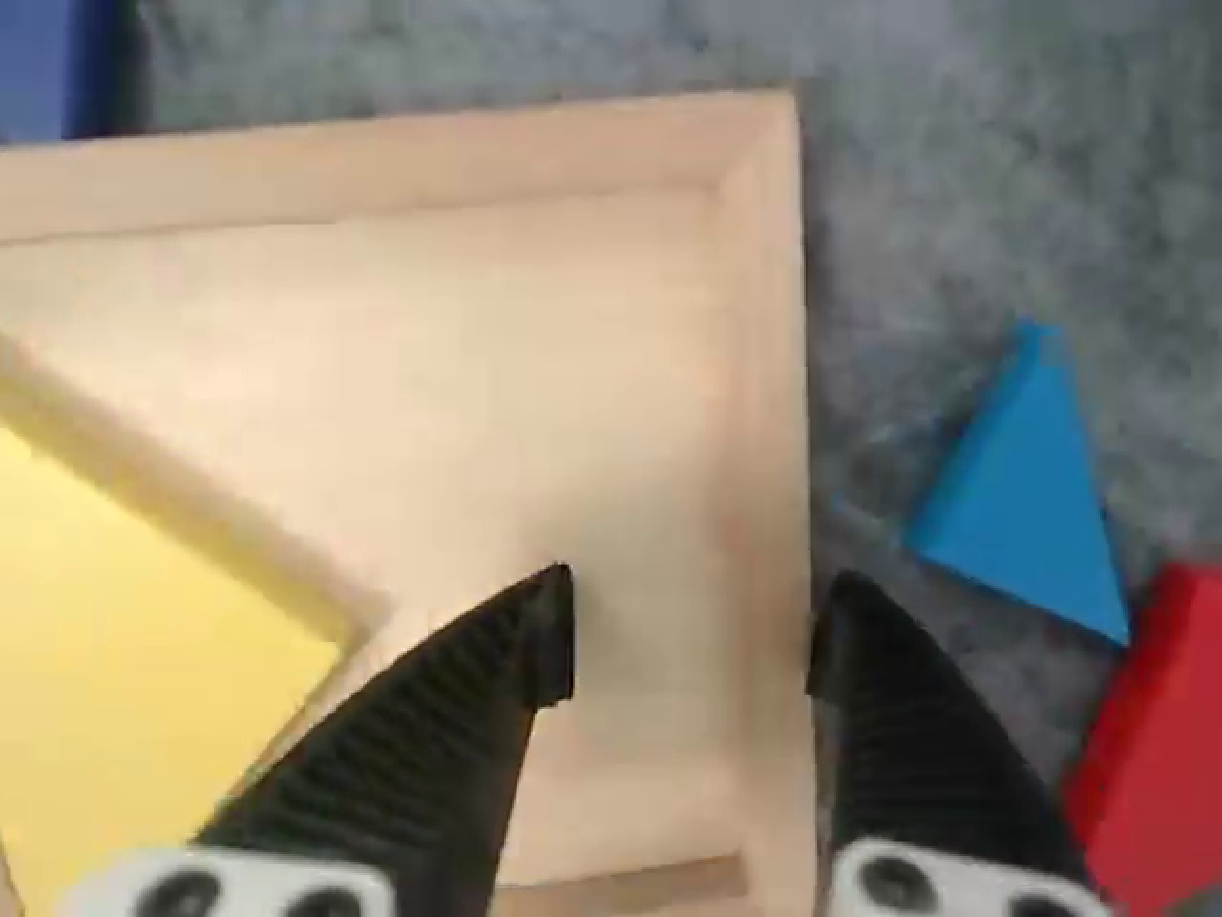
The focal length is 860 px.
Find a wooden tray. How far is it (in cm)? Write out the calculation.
Pixel: (409, 362)
Opposite edges: (155, 516), (806, 503)
Apparent size = √((806 − 155)² + (516 − 503)²) = 651 px
True size ≈ 9.2 cm
Distance from the camera = focal length × true size ÷ apparent size = 860 × 9.2 ÷ 651 = 12.2 cm
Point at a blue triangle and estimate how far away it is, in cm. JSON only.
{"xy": [1012, 516], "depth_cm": 12.1}
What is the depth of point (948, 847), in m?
0.077
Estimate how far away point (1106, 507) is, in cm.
12.8
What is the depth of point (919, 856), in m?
0.072
